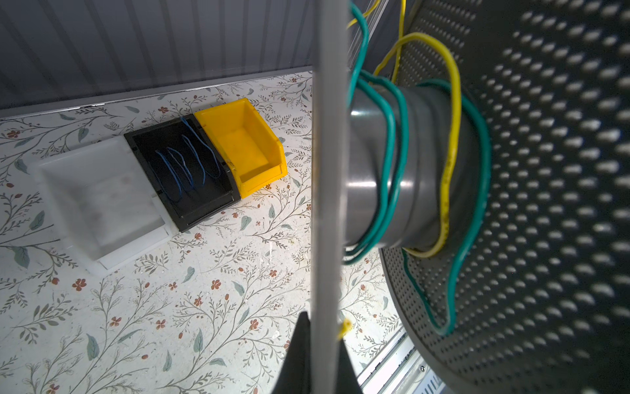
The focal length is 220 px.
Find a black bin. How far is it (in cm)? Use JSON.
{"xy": [143, 143], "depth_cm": 40.3}
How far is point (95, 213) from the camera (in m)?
0.386
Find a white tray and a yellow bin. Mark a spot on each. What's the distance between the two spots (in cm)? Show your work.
White tray: at (98, 190), depth ≈ 40.2 cm
Yellow bin: at (245, 143), depth ≈ 53.8 cm
Gap in the image plane ≈ 25.1 cm
Depth gap = 53.8 − 40.2 = 13.6 cm
Straight-line distance = √(gap in the image plane² + depth gap²) = √(25.1² + 13.6²) = 28.5 cm
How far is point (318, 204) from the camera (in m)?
0.050
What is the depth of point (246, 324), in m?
0.393
